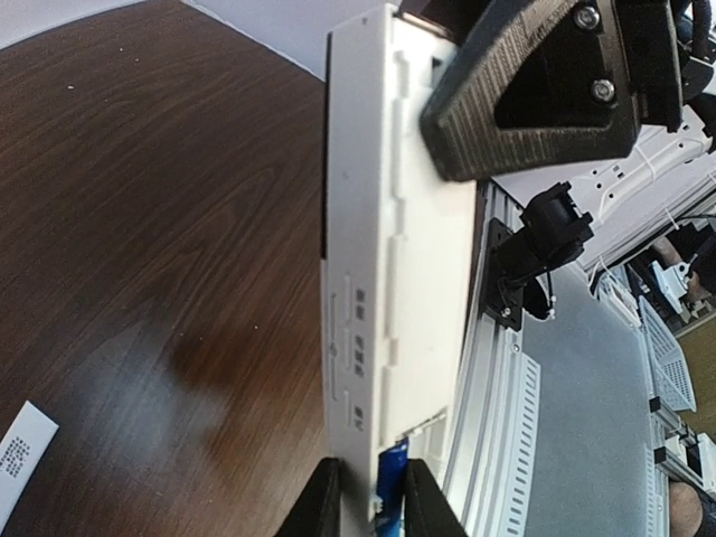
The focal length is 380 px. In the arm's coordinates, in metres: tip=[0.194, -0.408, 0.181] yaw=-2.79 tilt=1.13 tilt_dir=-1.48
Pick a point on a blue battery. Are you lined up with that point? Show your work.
Blue battery: pixel (394, 459)
Where the gripper would land if lowered vertically: (371, 475)
Offset right in the picture: about -0.002 m
Offset up in the picture: about 0.003 m
Picture right, in the arm's axes = (cos(yaw), sin(yaw)) = (cos(-2.79), sin(-2.79)) = (-0.939, -0.344)
Picture up, in the arm's axes = (-sin(yaw), cos(yaw)) = (0.344, -0.939)
Move = offset right * picture right + offset up * picture up = -0.002 * (-0.939, -0.344) + 0.003 * (0.344, -0.939) = (0.003, -0.002) m
Target = tip + move = (0.194, -0.408) + (0.003, -0.002) = (0.197, -0.410) m
Distance to move = sqrt(0.003^2 + (-0.002)^2) = 0.004 m
Lined up (within 0.02 m)? 0.004 < 0.02, so yes
